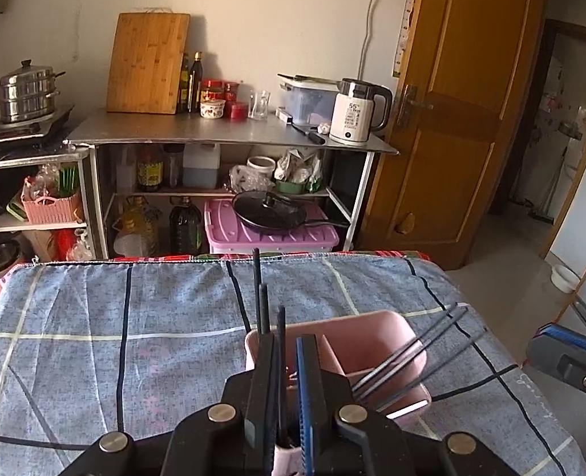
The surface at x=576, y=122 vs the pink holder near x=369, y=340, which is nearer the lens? pink holder near x=369, y=340
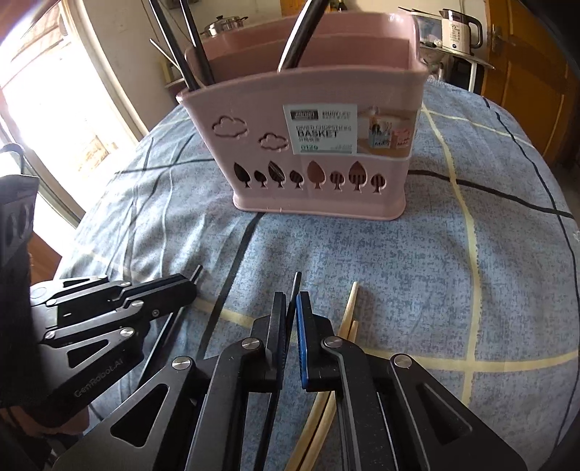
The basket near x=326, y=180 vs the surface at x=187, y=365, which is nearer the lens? surface at x=187, y=365
